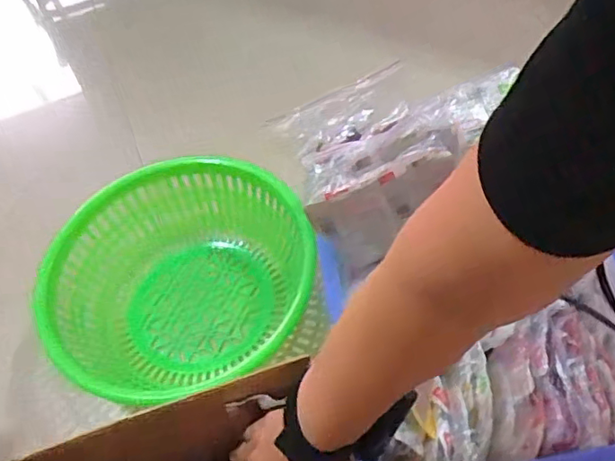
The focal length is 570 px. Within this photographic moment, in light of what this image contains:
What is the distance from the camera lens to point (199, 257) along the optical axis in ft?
2.796

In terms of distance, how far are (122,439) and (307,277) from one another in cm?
28.5

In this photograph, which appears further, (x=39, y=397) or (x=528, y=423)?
(x=39, y=397)

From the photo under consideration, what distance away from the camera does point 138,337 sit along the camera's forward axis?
31.32 inches

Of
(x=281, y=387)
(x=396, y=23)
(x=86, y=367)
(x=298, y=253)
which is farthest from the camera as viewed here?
(x=396, y=23)

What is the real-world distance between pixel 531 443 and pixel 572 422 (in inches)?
1.73

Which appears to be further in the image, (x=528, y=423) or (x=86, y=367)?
(x=86, y=367)

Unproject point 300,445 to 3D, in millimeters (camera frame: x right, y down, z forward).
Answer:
(-5, 147, 389)

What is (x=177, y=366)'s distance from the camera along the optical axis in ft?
2.521

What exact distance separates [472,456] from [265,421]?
19.9cm

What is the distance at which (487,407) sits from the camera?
557 millimetres

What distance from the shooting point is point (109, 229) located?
846 millimetres

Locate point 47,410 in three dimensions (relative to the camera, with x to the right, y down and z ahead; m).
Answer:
(-0.328, 0.228, 0.744)

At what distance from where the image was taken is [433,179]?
1.863 ft

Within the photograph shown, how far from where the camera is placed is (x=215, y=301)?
0.823 meters

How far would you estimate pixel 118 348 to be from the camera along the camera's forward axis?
0.768 m

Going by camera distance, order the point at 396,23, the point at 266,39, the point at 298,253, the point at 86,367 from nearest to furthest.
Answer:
the point at 86,367
the point at 298,253
the point at 266,39
the point at 396,23

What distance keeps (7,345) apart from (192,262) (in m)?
0.274

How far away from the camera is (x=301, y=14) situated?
62.49 inches

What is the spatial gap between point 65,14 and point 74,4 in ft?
0.144

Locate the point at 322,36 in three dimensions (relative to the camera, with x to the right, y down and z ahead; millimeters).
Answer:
(43, -534, 1560)

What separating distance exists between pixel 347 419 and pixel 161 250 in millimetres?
561

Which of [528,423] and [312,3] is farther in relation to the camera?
[312,3]
